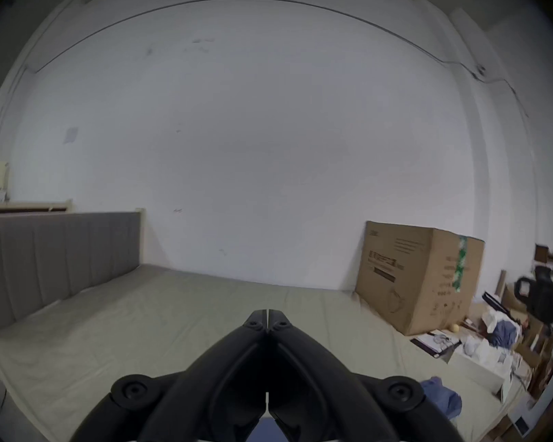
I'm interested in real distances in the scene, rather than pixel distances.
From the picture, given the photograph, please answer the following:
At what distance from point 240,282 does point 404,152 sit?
1548 mm

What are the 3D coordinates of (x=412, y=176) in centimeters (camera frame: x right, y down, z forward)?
(107.4, -36.1, 127.9)

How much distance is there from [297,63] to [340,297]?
169.5cm

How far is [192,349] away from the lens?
462mm

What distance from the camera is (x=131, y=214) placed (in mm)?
966

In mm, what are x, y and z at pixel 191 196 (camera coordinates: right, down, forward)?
(-539, -160, 1154)

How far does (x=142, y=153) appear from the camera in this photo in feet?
3.63

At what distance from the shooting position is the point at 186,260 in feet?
3.82

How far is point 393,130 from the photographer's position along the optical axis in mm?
1254

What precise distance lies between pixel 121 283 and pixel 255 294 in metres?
0.72

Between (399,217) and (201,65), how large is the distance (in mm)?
1894

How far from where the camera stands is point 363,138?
48.65 inches

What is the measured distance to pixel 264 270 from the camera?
3.967 feet

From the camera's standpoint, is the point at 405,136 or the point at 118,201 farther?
the point at 405,136

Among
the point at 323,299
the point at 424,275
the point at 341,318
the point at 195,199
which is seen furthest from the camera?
the point at 195,199

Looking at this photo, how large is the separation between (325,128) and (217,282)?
3.993 ft

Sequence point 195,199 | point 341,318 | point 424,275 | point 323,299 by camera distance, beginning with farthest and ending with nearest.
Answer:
point 195,199 > point 323,299 > point 341,318 > point 424,275

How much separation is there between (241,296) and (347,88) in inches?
63.58

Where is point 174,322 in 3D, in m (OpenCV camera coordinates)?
(-0.369, 0.368, 0.578)

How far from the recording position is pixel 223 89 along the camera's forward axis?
113.9 centimetres

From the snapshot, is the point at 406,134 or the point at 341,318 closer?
the point at 341,318

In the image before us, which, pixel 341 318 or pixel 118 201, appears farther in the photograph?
pixel 118 201

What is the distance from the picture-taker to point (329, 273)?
1.25 m
